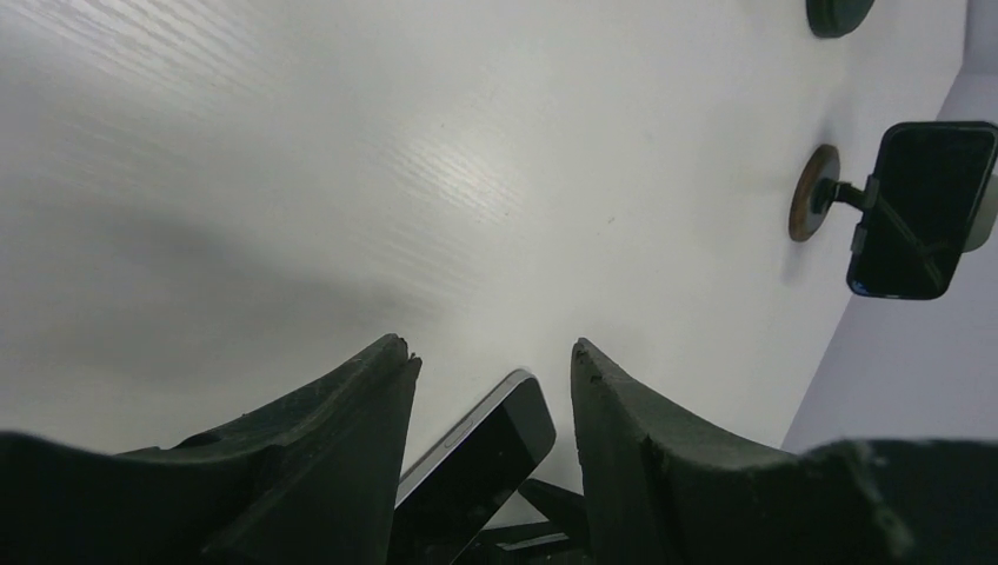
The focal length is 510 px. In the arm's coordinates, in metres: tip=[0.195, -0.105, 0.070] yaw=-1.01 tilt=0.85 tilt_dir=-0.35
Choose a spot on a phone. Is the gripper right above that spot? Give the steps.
Phone: at (933, 167)
Spot straight below the gripper: (380, 280)
Offset right in the image ≈ 0.435 m
Offset up in the image ≈ 0.002 m
Image right, in the arm's axes = (cos(yaw), sin(yaw)) = (cos(-1.01), sin(-1.01)) = (0.532, -0.847)
Image up, in the arm's axes = (-sin(yaw), cos(yaw)) = (0.847, 0.532)
Move = offset right × image right + offset up × image up = 0.435 × (0.532, -0.847) + 0.002 × (0.847, 0.532) = (0.233, -0.367) m
New position = tip + move = (0.195, -0.105) + (0.233, -0.367) = (0.428, -0.472) m
Length of the move = √(0.233² + (-0.367)²) = 0.435 m
Lined up (within 0.02 m)? 0.435 ≥ 0.02, so no
